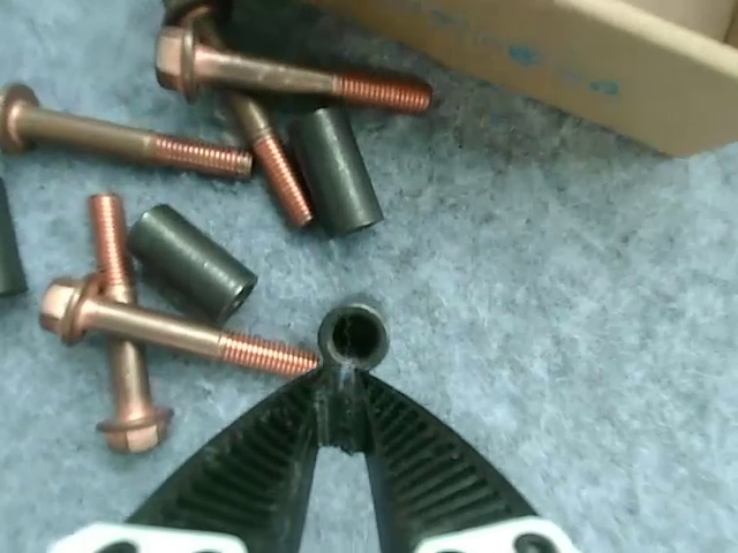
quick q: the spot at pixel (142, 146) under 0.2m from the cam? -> yep
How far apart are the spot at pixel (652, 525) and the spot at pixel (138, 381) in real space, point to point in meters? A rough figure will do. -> around 0.16m
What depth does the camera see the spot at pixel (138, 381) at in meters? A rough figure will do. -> around 0.15m
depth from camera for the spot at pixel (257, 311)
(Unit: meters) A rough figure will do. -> around 0.16m
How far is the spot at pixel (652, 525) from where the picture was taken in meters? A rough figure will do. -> around 0.16m
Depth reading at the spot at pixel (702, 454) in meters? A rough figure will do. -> around 0.16m
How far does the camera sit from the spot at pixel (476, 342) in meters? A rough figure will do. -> around 0.16m
